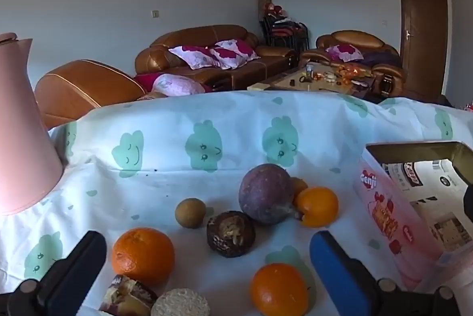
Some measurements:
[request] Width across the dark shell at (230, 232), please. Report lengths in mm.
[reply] 37 millimetres
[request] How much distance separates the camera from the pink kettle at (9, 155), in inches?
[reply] 8.9 inches
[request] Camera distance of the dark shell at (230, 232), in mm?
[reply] 176 millimetres
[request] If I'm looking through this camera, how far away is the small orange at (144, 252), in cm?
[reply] 15.5 centimetres
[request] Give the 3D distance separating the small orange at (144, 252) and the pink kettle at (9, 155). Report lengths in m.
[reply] 0.220 metres
